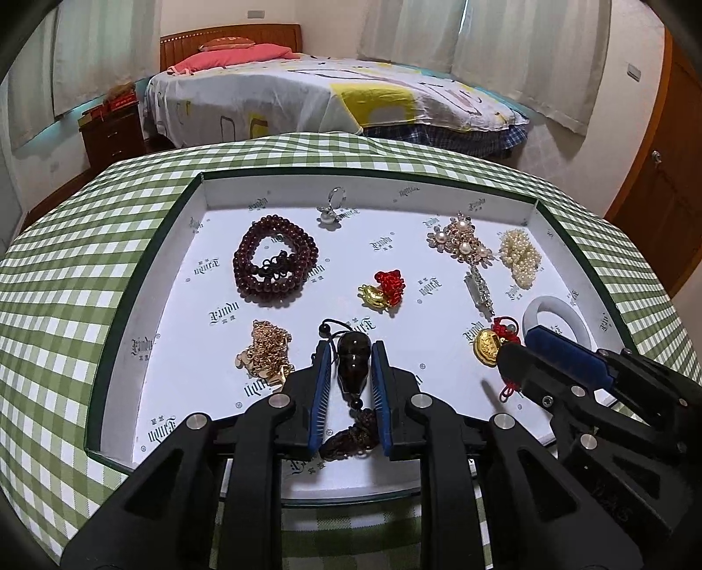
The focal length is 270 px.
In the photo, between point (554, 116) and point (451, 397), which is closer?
point (451, 397)

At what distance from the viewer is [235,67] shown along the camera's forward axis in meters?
1.067

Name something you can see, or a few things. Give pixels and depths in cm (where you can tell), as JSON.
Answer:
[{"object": "ring", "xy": [331, 205]}, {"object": "dark red bead bracelet", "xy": [274, 261]}, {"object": "gold chain", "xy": [265, 351]}, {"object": "dark brown pendant", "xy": [351, 368], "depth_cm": 11.6}, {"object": "green checked tablecloth", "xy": [57, 284]}, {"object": "shallow white tray", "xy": [145, 280], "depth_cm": 11.7}]

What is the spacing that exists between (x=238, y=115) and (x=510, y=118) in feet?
4.077

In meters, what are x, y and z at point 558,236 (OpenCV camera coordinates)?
(0.200, -0.044, 0.201)

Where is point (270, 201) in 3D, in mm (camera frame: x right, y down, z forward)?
(-66, -67, 208)

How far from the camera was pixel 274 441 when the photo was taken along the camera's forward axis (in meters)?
0.063

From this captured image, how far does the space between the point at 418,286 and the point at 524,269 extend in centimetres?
10.3

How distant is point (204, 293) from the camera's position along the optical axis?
0.483 feet

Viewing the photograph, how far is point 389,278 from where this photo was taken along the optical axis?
156 millimetres

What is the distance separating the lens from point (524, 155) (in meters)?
1.251

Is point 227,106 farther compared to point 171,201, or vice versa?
point 227,106

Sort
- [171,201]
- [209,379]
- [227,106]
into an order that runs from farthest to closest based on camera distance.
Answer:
[227,106] → [171,201] → [209,379]

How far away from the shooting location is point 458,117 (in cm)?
63.3

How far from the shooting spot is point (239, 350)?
0.420 feet

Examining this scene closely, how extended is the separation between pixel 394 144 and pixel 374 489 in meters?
0.440

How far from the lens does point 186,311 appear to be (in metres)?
0.137

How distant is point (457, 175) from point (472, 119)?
2.162 feet
